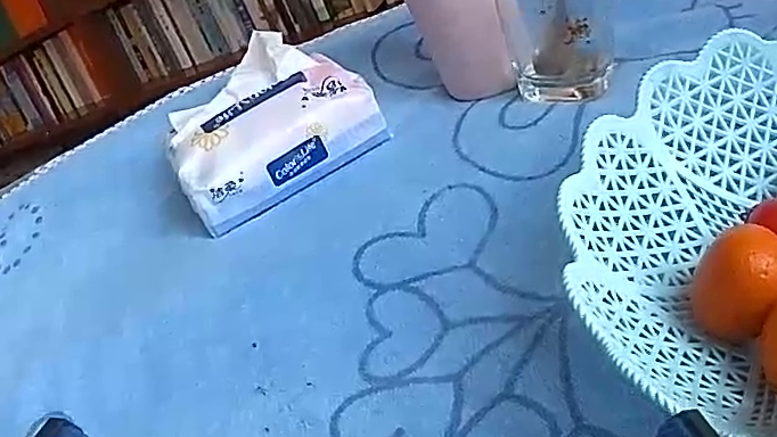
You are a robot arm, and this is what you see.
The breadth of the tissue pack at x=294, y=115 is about 12.2 cm.
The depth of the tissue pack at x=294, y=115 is 41.0 cm.
